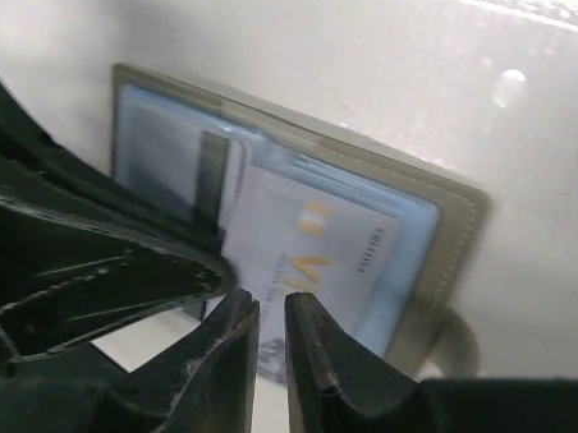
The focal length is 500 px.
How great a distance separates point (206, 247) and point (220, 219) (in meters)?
0.020

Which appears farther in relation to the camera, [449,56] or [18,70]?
[18,70]

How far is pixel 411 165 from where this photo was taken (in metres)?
0.164

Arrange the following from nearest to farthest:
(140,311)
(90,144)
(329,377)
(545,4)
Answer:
1. (329,377)
2. (545,4)
3. (140,311)
4. (90,144)

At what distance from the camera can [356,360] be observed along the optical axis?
0.087m

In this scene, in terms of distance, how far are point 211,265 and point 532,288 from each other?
0.345 ft

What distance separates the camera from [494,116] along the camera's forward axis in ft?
0.486

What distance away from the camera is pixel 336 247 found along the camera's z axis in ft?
0.568

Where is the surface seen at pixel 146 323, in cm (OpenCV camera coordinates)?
(-7.4, 5.6, 25.7)

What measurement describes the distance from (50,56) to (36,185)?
4.74 inches

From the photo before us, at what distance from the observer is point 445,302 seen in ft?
0.546

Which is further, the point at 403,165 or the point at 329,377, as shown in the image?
the point at 403,165

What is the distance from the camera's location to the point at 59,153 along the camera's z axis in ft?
0.574

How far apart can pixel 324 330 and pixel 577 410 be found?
0.072 meters

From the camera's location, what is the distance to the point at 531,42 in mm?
140

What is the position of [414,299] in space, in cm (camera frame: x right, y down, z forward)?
(4.3, 2.8, 17.0)

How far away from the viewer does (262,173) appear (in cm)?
18.4
